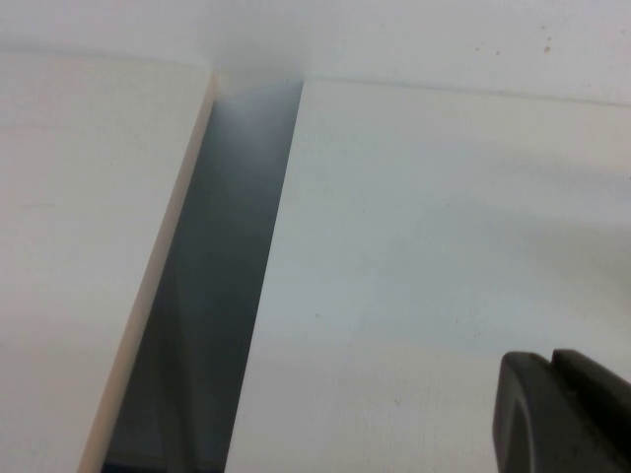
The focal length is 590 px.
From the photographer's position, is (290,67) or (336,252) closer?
(336,252)

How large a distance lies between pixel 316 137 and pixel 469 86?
6.50 inches

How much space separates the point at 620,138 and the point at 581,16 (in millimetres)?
111

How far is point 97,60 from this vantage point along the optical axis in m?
0.603

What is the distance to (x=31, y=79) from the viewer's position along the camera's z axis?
1.848 ft

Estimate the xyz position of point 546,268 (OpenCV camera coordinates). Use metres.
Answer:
(0.149, 0.015, 0.380)

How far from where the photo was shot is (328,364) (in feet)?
1.077

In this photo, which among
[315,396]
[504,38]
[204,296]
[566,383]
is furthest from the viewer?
[204,296]

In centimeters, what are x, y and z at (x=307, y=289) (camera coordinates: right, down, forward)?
(-0.3, 2.8, 37.0)

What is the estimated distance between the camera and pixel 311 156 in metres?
0.481

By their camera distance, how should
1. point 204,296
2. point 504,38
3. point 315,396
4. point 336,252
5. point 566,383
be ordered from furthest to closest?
point 204,296
point 504,38
point 336,252
point 315,396
point 566,383

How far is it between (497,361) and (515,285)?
61 mm

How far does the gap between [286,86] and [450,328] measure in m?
0.322

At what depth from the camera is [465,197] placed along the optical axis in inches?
17.46

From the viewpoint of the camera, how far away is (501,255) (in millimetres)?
390

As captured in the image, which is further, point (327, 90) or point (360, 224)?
point (327, 90)

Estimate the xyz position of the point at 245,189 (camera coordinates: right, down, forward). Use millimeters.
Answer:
(-72, -60, 653)

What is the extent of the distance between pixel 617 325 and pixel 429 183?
0.168m

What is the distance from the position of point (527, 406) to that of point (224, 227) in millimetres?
613

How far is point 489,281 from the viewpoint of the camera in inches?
14.74

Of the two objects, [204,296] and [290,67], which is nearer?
[290,67]

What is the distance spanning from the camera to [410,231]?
1.366 feet

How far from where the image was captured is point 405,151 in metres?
0.490
